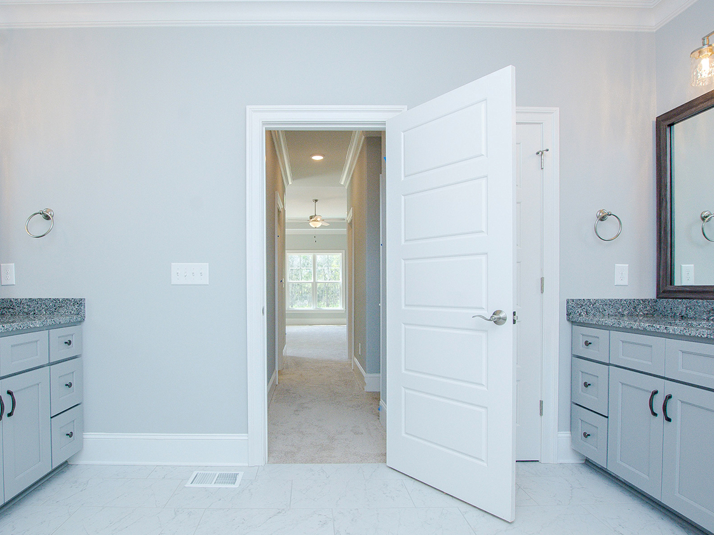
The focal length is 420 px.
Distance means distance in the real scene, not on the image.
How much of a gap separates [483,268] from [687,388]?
934 millimetres

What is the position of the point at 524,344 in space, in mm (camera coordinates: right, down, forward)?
(944, 439, 2431)

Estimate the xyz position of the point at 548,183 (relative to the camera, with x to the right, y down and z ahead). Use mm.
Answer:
(1079, -479, 2433)

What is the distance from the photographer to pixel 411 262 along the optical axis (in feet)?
7.33

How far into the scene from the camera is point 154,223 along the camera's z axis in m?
2.34

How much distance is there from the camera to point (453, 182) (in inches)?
80.2

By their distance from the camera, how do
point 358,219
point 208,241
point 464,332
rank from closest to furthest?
point 464,332, point 208,241, point 358,219

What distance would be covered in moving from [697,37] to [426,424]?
8.11ft

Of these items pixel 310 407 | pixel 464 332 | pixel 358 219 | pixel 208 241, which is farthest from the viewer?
pixel 358 219

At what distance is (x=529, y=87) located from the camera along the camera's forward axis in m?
2.46

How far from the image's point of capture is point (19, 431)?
1836 millimetres

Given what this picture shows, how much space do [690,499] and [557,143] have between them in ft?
5.87

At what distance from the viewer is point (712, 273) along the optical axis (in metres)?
2.18

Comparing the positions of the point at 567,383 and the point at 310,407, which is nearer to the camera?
the point at 567,383

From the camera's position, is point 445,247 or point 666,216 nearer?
point 445,247

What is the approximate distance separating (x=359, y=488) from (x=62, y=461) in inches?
60.6

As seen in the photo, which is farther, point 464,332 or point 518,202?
point 518,202

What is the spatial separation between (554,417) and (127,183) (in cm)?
277

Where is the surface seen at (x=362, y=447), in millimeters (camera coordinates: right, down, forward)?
(30, 1121, 2631)

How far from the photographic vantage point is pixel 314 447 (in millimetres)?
2604

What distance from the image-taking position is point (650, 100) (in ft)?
8.23

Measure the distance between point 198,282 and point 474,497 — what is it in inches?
69.8

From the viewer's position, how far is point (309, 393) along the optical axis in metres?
3.92
